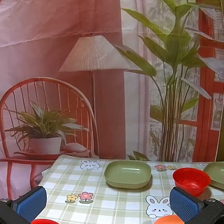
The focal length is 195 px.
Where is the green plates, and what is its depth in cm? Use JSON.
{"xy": [127, 174], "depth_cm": 68.5}
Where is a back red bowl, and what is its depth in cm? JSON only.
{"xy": [191, 181], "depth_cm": 57.2}
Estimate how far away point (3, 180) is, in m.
0.885
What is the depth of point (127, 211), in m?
0.517
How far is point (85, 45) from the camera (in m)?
0.661
